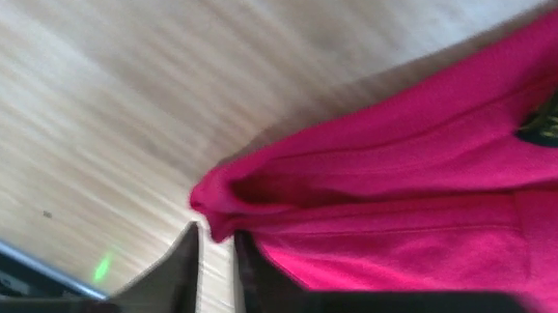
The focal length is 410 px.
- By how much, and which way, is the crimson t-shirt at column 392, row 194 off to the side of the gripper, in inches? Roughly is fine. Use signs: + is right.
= 2
